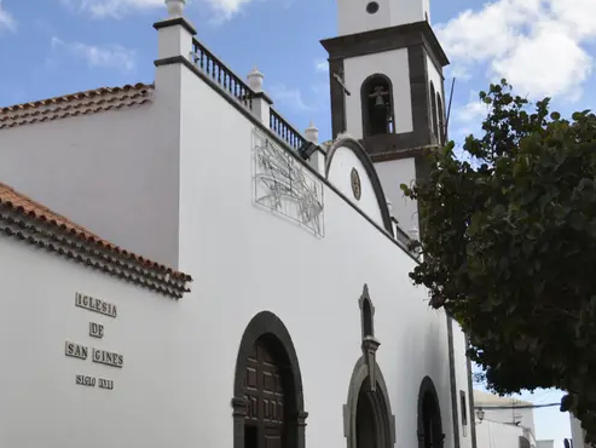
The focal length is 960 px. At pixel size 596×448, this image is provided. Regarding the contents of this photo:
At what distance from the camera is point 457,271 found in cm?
1002

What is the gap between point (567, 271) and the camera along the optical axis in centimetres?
848

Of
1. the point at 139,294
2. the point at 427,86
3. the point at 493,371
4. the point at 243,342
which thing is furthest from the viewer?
the point at 427,86

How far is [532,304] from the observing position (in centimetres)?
881

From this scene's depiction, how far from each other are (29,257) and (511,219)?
14.8ft

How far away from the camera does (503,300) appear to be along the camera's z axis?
8.85m

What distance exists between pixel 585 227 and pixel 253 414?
7.15m

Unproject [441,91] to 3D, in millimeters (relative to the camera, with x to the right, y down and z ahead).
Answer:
(4105, -3787, 27354)

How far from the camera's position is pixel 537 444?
5265 cm

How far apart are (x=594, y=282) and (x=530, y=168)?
1153mm

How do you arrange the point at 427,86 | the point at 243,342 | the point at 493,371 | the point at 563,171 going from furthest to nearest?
1. the point at 427,86
2. the point at 493,371
3. the point at 243,342
4. the point at 563,171

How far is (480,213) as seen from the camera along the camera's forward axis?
9360 millimetres

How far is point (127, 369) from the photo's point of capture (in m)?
10.5

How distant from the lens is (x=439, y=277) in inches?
479

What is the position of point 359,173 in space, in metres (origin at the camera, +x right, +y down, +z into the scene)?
(1.30, -1.06, 20.22)

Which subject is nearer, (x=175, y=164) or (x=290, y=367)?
(x=175, y=164)

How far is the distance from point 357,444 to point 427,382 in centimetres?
539

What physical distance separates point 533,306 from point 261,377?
6.28 m

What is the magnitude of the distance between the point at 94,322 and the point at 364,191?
11.3 metres

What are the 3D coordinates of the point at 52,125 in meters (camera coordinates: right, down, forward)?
(-3.33, -1.34, 12.89)

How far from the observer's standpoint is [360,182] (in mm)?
20225

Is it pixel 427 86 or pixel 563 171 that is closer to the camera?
pixel 563 171

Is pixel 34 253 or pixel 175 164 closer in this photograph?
pixel 34 253
